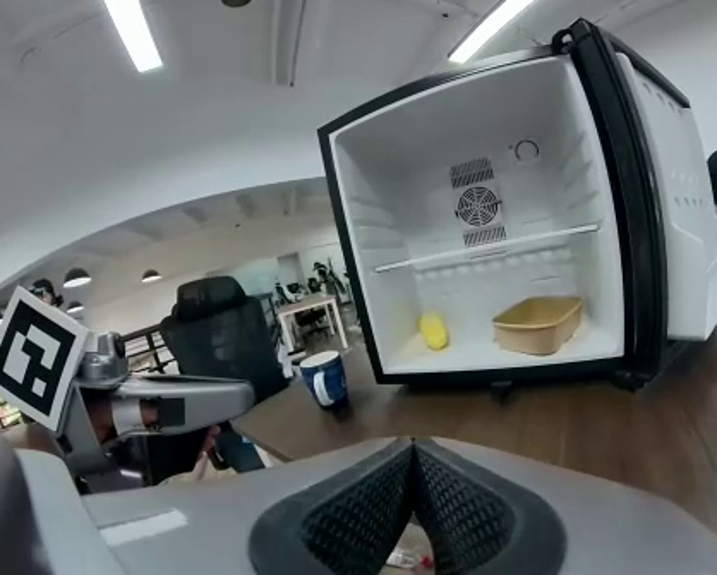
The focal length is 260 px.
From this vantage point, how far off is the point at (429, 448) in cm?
~9.2 centimetres
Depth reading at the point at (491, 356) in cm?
~36.4 centimetres
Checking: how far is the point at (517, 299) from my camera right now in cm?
~48.2 centimetres
